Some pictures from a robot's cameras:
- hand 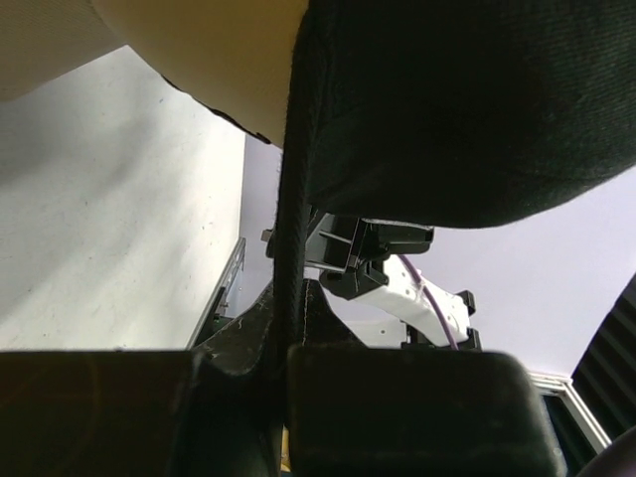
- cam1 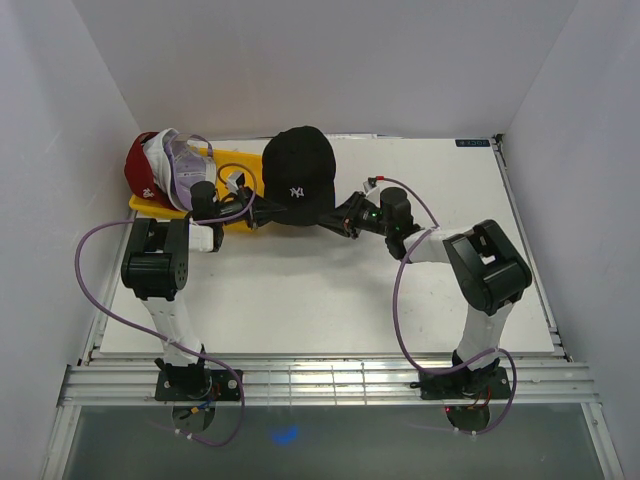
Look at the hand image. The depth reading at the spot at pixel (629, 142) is 8 cm.
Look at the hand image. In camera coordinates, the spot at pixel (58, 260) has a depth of 23 cm.
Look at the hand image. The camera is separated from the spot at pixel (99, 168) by 26 cm.
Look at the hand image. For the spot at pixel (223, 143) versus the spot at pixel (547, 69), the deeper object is the spot at pixel (223, 143).
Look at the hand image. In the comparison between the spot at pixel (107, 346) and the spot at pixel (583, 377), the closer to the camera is the spot at pixel (107, 346).
